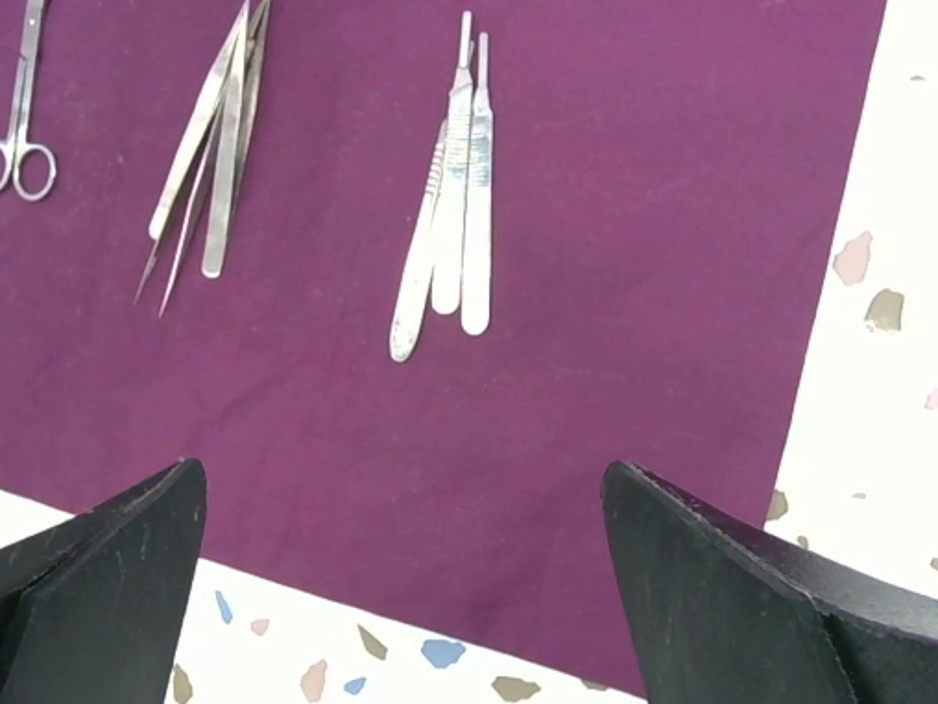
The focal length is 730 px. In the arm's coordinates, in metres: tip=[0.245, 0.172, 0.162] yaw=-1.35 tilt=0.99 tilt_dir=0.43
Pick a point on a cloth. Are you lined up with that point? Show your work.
Cloth: pixel (680, 80)
Spot straight below the gripper: (518, 466)
Error right in the picture ~ 0.065 m
Error up in the picture ~ 0.148 m
Picture right, in the arm's axes = (cos(yaw), sin(yaw)) = (cos(-1.35), sin(-1.35)) = (0.219, -0.976)
Picture up, in the arm's axes = (-sin(yaw), cos(yaw)) = (0.976, 0.219)
Move = error right * picture right + error up * picture up = 0.065 * (0.219, -0.976) + 0.148 * (0.976, 0.219) = (0.159, -0.031) m
Goal = tip + move = (0.245, 0.172) + (0.159, -0.031) = (0.404, 0.141) m
Distance to move = sqrt(0.159**2 + (-0.031)**2) = 0.162 m
Lined up (within 0.02 m)? 0.162 >= 0.02, so no
